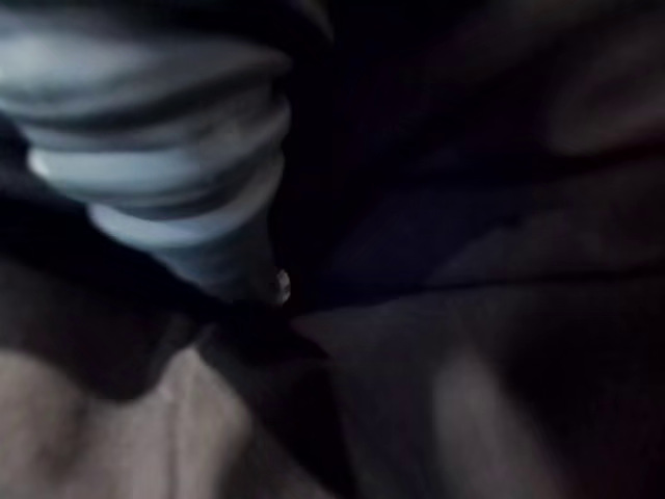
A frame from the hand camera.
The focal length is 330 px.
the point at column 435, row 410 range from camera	7.0 centimetres
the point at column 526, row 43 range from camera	6.6 centimetres
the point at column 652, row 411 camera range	6.9 centimetres
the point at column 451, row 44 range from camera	6.5 centimetres
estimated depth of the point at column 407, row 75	6.8 centimetres
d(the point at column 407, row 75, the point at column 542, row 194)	5.1 centimetres
